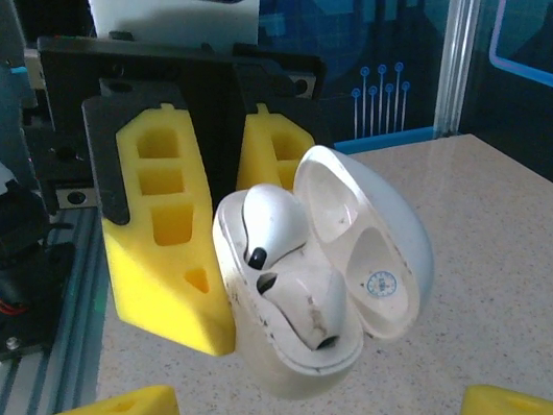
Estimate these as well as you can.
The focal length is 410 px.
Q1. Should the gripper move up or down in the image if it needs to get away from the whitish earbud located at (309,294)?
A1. down

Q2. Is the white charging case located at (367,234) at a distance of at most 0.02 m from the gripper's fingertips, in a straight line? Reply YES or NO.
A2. NO

